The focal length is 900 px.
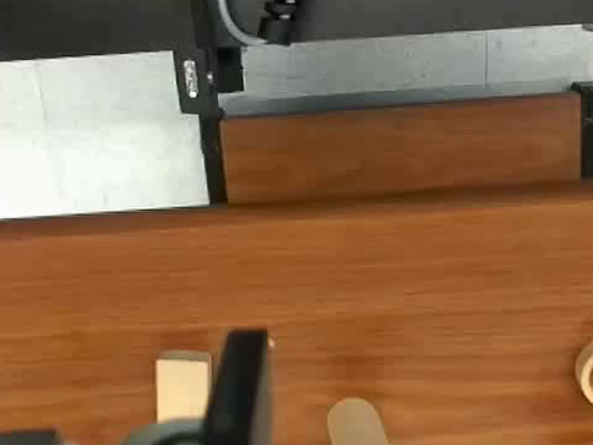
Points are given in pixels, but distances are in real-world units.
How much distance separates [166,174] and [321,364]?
0.849 m

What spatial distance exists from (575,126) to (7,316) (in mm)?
849

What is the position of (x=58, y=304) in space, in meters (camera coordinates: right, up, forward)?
(-0.139, -0.049, 0.538)

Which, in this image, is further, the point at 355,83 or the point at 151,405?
the point at 355,83

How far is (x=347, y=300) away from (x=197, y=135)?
32.87 inches

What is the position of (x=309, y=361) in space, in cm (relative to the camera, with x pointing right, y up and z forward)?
(0.8, -8.3, 53.6)

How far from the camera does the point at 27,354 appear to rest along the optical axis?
1.802ft

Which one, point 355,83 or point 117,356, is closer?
point 117,356

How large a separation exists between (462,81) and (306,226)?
0.820 meters

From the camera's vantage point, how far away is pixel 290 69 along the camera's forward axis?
50.54 inches

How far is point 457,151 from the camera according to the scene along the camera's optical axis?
118.7cm

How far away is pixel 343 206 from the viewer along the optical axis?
1.696 ft

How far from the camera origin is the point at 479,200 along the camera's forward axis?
0.508 metres

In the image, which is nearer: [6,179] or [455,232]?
[455,232]

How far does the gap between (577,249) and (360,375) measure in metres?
0.148

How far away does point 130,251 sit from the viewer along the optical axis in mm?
526

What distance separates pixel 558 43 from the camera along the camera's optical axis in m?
1.247

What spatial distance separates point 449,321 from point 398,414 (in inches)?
2.68

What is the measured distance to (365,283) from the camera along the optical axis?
52.0 cm

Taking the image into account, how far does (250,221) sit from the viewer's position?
1.696 ft

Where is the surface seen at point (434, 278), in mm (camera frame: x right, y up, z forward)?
(80, -33, 516)

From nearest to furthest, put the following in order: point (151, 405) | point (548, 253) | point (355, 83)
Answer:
point (548, 253), point (151, 405), point (355, 83)

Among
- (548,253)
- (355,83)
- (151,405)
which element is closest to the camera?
(548,253)
